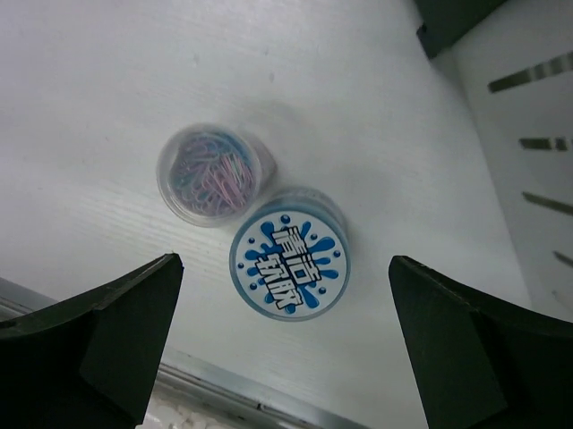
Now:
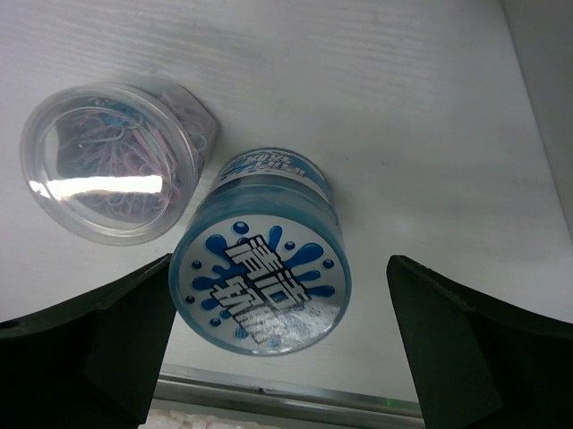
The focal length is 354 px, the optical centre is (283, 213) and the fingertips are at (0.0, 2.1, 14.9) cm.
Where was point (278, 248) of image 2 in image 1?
[306, 237]
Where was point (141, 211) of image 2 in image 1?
[216, 211]
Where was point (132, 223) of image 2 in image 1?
[208, 217]
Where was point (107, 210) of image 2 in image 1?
[193, 206]
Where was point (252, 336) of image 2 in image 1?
[275, 302]
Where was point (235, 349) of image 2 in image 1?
[262, 310]
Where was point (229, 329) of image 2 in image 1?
[261, 293]
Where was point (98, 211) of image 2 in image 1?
[187, 205]
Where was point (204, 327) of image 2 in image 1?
[245, 289]
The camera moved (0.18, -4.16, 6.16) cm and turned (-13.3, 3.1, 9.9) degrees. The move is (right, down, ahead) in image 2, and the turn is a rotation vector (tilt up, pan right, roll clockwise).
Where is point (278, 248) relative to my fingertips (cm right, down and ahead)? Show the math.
Same point in image 1: (306, 237)
Lens distortion: small
Corrected for the turn = (306, 237) rotated by (13.3, -3.1, -9.9) degrees = (284, 152)
Shift in y = 152 − 248 = -96 px
Pixels from centre = 152 − 213 = -61 px
Depth = (focal length × move down − pixels from centre × move ahead) / shift = (354 × (-4.16) − (-61) × 6.16) / (-96) = (-1472.64 − (-375.76)) / (-96) = -1096.88 / (-96) = 11.4 cm
Right of the camera = (x − centre x) × depth / focal length = (278 − 283) × 11.4 / 354 = -0.2 cm
Down from the camera = (y − centre y) × depth / focal length = (248 − 213) × 11.4 / 354 = 1.1 cm
Offset = (right, down, depth) − fingertips = (-0.2, 1.1, 11.4) − (0.0, 2.1, 14.9) = (-0.2, -1.0, -3.5) cm
Would the fingertips close on that exact spot? no
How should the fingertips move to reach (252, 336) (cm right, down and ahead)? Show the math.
Same point in image 1: (275, 302)
Lens distortion: small
Corrected for the turn = (275, 302) rotated by (13.3, -3.1, -9.9) degrees = (264, 220)
Shift in y = 220 − 336 = -116 px
Pixels from centre = 220 − 213 = 7 px
Depth = (focal length × move down − pixels from centre × move ahead) / shift = (354 × (-4.16) − 7 × 6.16) / (-116) = (-1472.64 − 43.12) / (-116) = -1515.76 / (-116) = 13.1 cm
Right of the camera = (x − centre x) × depth / focal length = (252 − 283) × 13.1 / 354 = -1.1 cm
Down from the camera = (y − centre y) × depth / focal length = (336 − 213) × 13.1 / 354 = 4.6 cm
Offset = (right, down, depth) − fingertips = (-1.1, 4.6, 13.1) − (0.0, 2.1, 14.9) = (-1.1, 2.5, -1.8) cm
Would the fingertips close on that exact spot? maybe
